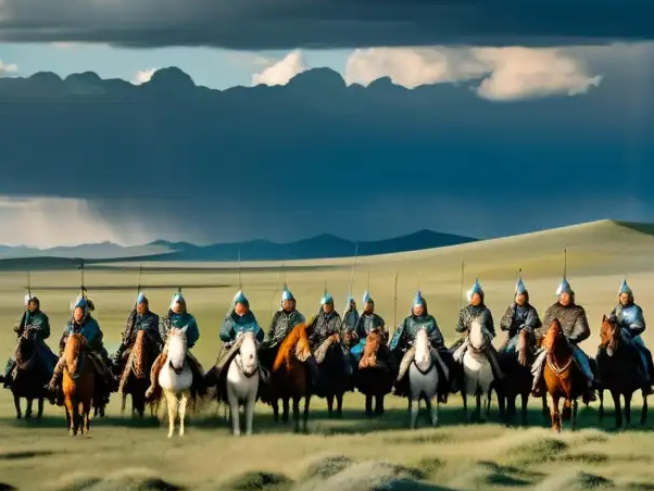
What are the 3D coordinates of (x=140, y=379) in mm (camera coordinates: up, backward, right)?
(-2346, -35429, -3257)

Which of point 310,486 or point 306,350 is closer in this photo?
point 310,486

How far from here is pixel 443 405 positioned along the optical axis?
135 ft

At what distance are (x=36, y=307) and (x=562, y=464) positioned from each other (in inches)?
474

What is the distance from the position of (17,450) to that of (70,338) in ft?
9.17

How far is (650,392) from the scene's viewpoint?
36.1m

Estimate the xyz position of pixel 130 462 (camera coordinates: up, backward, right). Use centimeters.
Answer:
(-313, -2922, -283)

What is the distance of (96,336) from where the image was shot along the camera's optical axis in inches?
1420

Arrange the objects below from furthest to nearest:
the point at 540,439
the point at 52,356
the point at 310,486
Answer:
the point at 52,356 > the point at 540,439 > the point at 310,486

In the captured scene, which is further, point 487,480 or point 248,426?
point 248,426

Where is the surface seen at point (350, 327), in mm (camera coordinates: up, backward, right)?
(-1573, -38743, 448)

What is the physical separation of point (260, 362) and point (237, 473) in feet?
21.8

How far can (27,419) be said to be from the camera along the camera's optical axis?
3698 centimetres

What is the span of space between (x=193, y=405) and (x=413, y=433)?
3.68 meters

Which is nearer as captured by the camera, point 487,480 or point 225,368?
point 487,480

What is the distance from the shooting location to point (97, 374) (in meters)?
34.3

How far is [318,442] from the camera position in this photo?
31.7 meters

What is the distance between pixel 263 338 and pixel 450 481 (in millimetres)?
8241

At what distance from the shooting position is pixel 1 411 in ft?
131

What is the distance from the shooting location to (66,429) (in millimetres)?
34924

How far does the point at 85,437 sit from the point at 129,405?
9.64 meters

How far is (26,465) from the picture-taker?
28760 mm

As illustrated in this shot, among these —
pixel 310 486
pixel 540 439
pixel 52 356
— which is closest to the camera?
pixel 310 486
